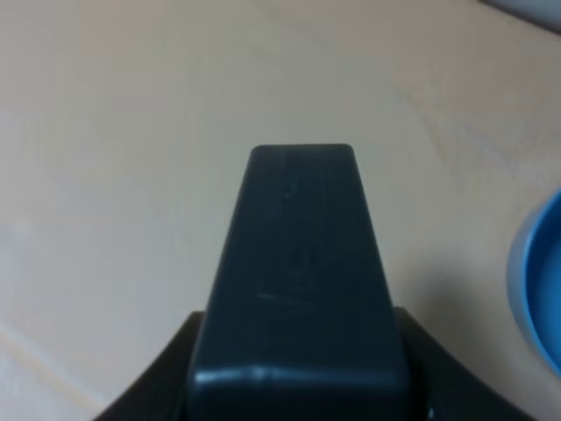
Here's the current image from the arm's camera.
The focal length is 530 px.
How far off is the point at [366, 48] from whoever took this picture in centimetres?

30.9

How far off is the point at [147, 53] from whoever took this picture in centimetres?

33.1

How far off is the point at [87, 325] from whoever took this picture in centimetres?

31.7

How far off is the point at [159, 392] from whoever took this picture in centimetres?

8.0

How far off is the point at [76, 293] from whoever took this picture in centimetres?

32.1

How far off is the point at [508, 264] from whoever took this picture in centimetres?

27.5

Under 60 centimeters from the camera, the point at [144, 53]?

Yes

